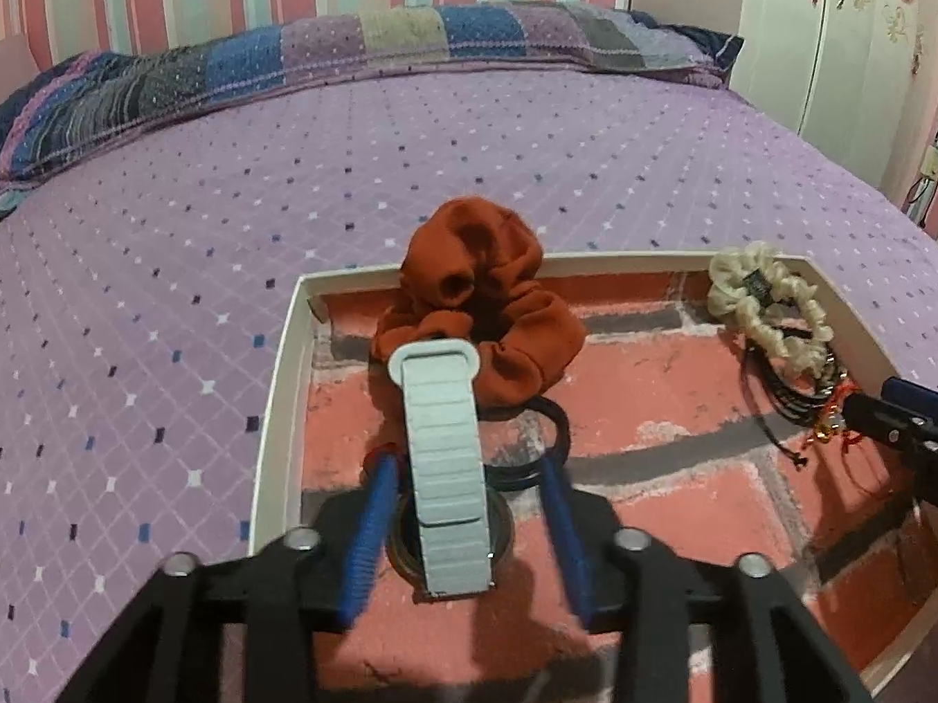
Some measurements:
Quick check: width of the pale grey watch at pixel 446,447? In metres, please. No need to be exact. 0.02m, roughly.
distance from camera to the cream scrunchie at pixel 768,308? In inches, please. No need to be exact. Maybe 8in.
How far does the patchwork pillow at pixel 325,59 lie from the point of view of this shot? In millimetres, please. Its depth is about 644mm.
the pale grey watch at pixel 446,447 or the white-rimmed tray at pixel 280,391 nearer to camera Should be the pale grey watch.
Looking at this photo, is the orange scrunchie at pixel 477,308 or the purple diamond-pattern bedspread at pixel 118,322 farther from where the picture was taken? The purple diamond-pattern bedspread, it's more distant.
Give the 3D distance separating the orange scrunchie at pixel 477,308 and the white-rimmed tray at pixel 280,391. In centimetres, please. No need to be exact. Just about 9cm.
